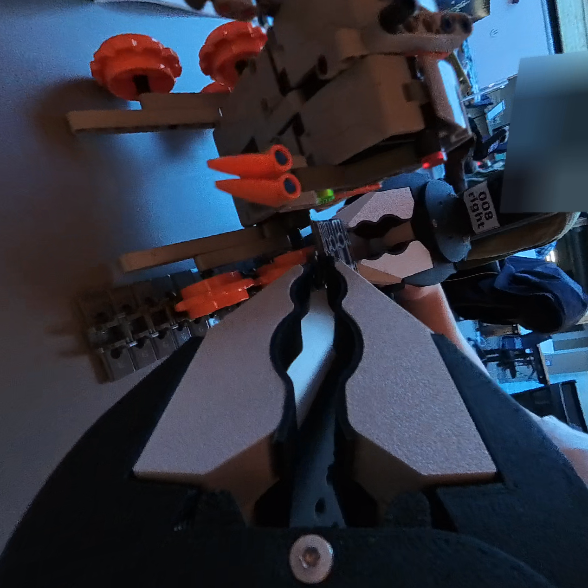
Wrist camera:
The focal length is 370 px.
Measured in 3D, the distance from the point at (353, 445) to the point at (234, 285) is 12.6 centimetres.
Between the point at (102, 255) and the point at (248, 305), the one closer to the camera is the point at (248, 305).
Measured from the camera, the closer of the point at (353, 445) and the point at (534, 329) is the point at (353, 445).
